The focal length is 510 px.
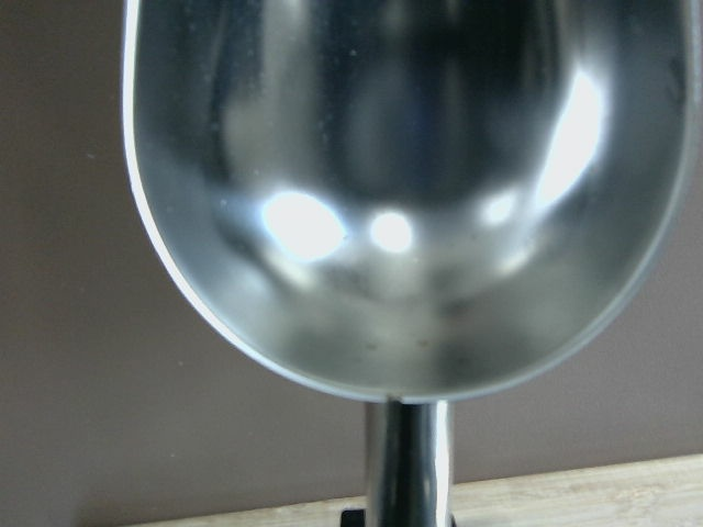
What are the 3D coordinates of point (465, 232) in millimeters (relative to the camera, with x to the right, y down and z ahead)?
(30, -8, 135)

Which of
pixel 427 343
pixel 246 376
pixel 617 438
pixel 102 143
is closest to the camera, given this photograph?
pixel 427 343

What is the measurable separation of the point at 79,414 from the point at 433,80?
0.178 meters

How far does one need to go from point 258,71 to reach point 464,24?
54 mm

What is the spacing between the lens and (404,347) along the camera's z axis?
0.115 metres

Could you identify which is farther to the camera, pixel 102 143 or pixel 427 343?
pixel 102 143

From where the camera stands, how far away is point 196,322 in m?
0.182

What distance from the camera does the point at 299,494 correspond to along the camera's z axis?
0.219m

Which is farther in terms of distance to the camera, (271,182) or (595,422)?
(595,422)

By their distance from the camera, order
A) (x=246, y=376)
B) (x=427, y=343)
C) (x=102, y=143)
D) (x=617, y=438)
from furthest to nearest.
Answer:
(x=617, y=438) → (x=246, y=376) → (x=102, y=143) → (x=427, y=343)

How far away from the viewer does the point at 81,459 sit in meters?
0.206

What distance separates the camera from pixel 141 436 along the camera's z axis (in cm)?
20.2

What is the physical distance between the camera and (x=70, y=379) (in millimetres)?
190

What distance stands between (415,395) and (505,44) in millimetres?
91

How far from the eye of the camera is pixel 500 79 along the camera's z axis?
13.3 cm

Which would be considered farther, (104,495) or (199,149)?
(104,495)

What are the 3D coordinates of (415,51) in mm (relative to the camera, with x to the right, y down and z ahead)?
(17, -56, 136)

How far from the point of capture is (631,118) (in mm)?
123

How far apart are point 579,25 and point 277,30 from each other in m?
0.073

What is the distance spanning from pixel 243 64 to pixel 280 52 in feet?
0.033

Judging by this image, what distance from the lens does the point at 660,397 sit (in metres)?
0.206

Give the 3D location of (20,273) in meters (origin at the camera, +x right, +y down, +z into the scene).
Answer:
(-0.112, 0.004, 0.171)

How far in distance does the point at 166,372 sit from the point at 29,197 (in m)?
0.076
